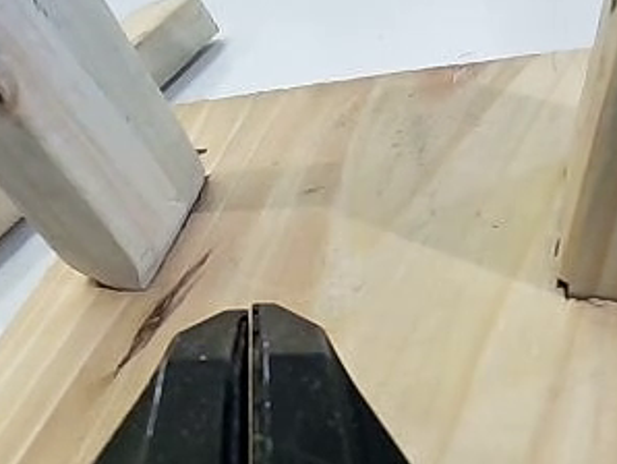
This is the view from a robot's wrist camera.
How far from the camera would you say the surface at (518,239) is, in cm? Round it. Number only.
14
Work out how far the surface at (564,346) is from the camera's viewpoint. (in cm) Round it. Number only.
12
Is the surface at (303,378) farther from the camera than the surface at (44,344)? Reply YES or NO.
NO.
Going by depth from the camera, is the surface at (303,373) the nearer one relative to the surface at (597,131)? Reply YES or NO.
YES.
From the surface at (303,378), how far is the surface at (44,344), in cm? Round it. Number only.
12
